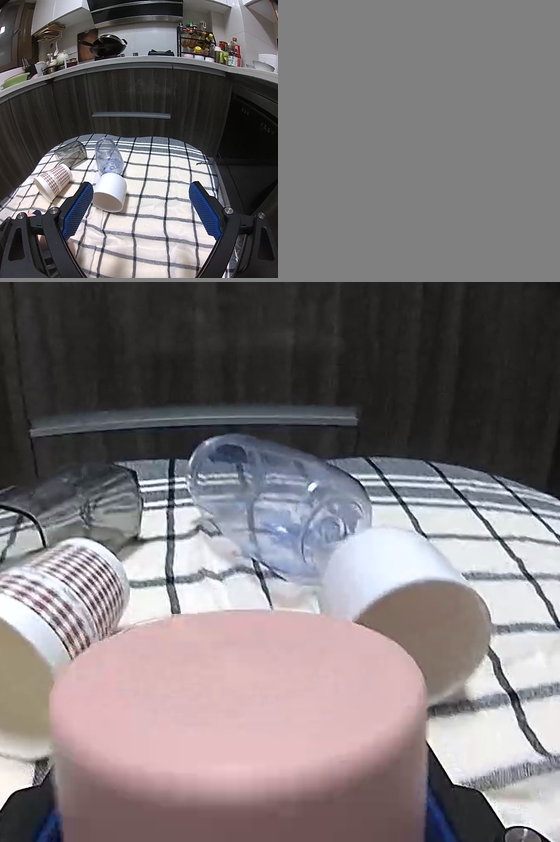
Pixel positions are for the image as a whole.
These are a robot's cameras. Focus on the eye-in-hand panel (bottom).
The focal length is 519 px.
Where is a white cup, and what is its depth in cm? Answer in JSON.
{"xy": [409, 603], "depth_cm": 19.0}
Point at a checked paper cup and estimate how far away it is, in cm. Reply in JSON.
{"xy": [23, 632], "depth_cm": 16.3}
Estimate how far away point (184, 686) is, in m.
0.079
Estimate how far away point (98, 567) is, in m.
0.229
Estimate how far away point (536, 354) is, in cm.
78.1
